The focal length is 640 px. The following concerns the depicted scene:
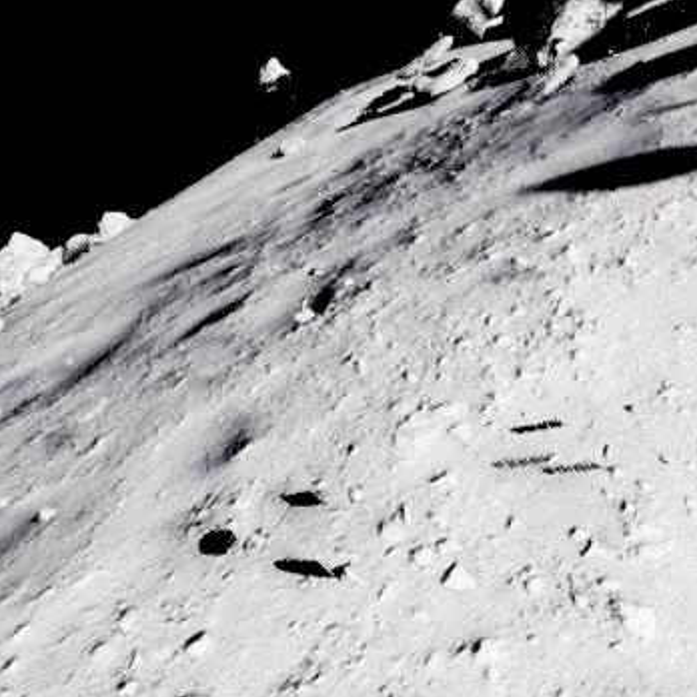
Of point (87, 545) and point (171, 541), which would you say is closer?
point (171, 541)

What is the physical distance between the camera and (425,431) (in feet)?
7.70

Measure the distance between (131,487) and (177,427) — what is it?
436 millimetres

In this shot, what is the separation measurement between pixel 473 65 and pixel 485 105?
2260 mm

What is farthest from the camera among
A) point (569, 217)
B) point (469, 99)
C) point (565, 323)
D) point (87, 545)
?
point (469, 99)

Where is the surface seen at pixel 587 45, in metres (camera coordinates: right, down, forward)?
(2.69, -3.47, 7.53)

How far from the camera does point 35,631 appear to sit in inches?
79.8

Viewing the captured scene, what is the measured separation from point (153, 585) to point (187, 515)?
302 millimetres

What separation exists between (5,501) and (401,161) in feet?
17.7

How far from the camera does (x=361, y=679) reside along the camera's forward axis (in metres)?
1.59

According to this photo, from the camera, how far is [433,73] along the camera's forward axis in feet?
32.1

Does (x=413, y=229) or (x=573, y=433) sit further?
(x=413, y=229)

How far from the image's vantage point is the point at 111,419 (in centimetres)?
358

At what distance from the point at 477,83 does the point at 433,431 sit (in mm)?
7736

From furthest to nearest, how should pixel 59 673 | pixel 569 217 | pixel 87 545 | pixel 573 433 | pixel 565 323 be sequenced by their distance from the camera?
pixel 569 217, pixel 565 323, pixel 87 545, pixel 573 433, pixel 59 673

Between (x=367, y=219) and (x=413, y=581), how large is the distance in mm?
3870

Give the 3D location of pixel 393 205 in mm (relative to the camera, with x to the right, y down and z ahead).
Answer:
(355, -1197, 5365)

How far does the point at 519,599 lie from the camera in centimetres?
169

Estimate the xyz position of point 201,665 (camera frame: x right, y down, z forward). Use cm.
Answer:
(-41, 86, 174)

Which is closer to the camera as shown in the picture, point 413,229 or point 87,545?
point 87,545

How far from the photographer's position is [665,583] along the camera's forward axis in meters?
1.64

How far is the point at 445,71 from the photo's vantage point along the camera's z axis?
31.5 ft

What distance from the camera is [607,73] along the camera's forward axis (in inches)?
251
